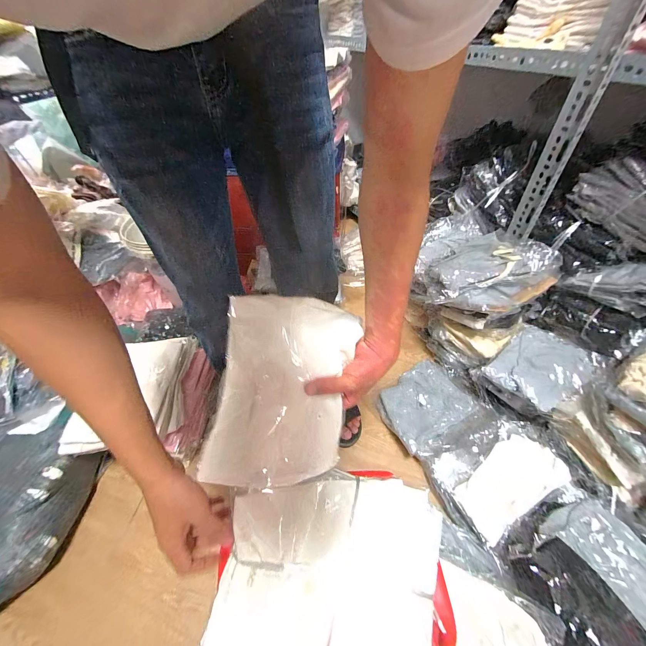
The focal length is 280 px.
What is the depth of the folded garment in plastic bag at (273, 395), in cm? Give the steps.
Endpoints: (300, 297), (263, 489)
Physical size: about 27.6 cm
Size in pixels = sqrt((300 - 263)^2 + (489 - 297)^2) = 196 px
Depth = focal length * physical size / size in pixels = 280 * 27.6 / 196 = 39.4 cm
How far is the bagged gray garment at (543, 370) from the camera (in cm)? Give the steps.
Endpoints: (472, 372), (599, 366)
Physical size: about 32.1 cm
Size in pixels = sqrt((599 - 472)^2 + (372 - 366)^2) = 127 px
Depth = focal length * physical size / size in pixels = 280 * 32.1 / 127 = 70.8 cm
